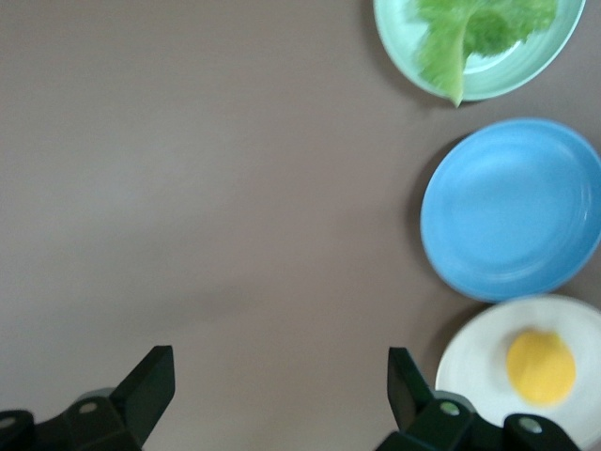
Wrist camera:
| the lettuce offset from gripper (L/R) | Right 181mm |
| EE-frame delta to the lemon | Right 278mm, down 114mm and forward 233mm |
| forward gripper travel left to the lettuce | 216mm |
